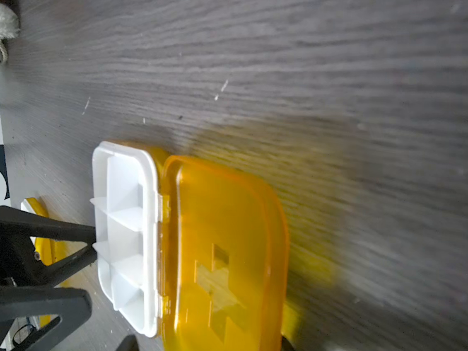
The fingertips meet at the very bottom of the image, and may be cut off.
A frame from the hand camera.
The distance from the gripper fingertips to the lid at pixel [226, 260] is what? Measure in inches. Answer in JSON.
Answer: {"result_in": 1.1}
